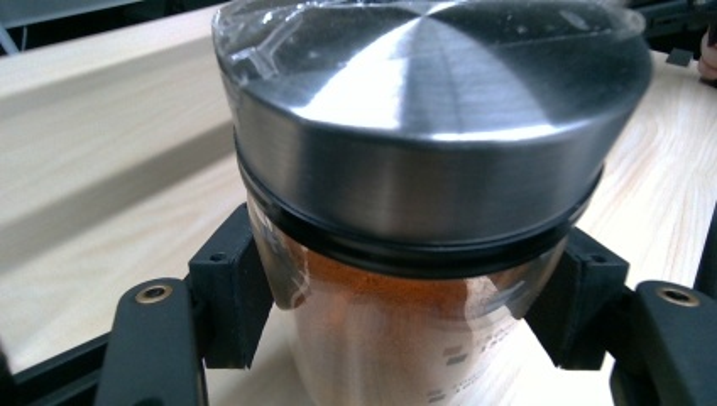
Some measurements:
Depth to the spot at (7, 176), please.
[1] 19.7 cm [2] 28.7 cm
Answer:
[2] 28.7 cm
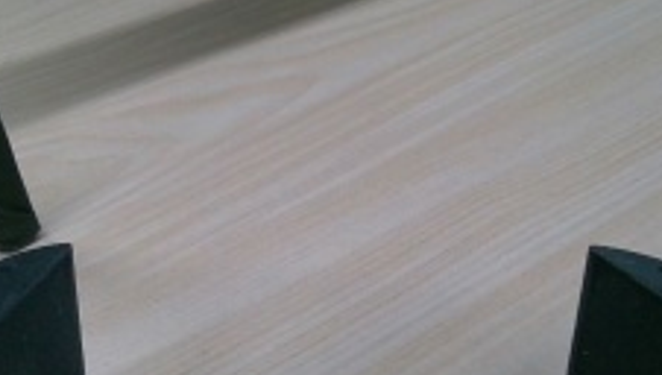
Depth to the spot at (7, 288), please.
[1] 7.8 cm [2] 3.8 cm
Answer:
[1] 7.8 cm
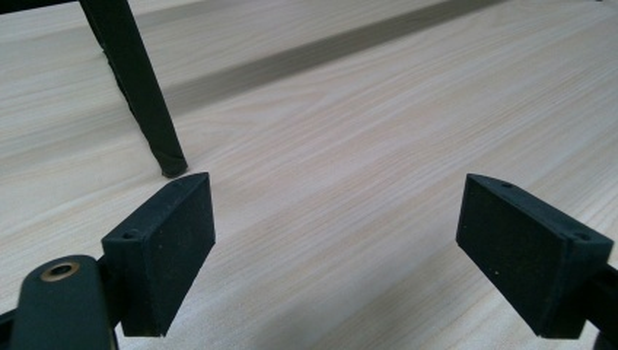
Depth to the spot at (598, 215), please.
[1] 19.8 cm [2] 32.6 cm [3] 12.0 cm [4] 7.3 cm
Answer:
[1] 19.8 cm
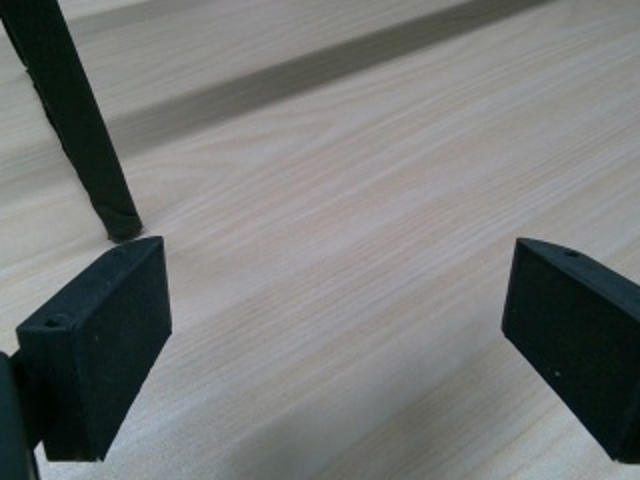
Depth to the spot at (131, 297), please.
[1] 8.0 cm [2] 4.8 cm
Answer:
[1] 8.0 cm
